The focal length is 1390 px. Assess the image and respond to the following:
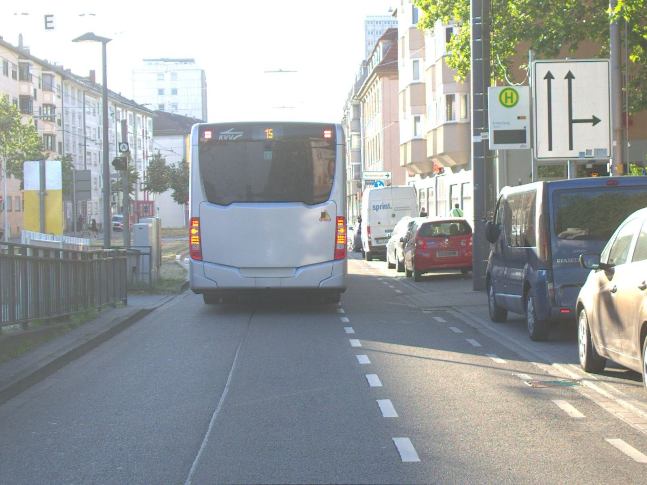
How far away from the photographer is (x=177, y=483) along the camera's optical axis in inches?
316

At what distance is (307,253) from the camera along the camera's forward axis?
70.8ft

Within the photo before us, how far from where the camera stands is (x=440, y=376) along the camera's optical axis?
13520mm

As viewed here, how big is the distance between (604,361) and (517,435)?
3.48 m

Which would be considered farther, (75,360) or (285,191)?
(285,191)

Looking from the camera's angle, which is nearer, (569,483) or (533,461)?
(569,483)

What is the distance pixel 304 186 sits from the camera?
70.8 ft

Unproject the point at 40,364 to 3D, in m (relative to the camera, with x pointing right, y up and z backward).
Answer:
(-2.76, -1.19, -13.49)

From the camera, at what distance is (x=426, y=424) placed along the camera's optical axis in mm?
10364

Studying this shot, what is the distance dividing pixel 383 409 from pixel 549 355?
4.66 meters

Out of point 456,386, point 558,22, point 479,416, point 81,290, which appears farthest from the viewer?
point 558,22

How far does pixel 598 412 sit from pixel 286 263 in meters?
10.9

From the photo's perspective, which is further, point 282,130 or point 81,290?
point 282,130

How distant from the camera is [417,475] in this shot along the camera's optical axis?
8.35 meters

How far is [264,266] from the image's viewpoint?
21.6 meters

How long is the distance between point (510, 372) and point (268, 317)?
7852 mm

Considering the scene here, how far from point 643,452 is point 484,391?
3.27m

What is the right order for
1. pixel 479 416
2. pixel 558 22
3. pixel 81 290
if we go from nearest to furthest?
pixel 479 416 → pixel 81 290 → pixel 558 22

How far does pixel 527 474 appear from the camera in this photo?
328 inches

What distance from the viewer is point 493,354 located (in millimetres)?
15862

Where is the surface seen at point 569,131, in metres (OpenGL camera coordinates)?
(3.95, 1.77, -22.28)

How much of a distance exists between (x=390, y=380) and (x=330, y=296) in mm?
11052

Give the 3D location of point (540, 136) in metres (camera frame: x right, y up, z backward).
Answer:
(3.58, 1.74, -22.97)
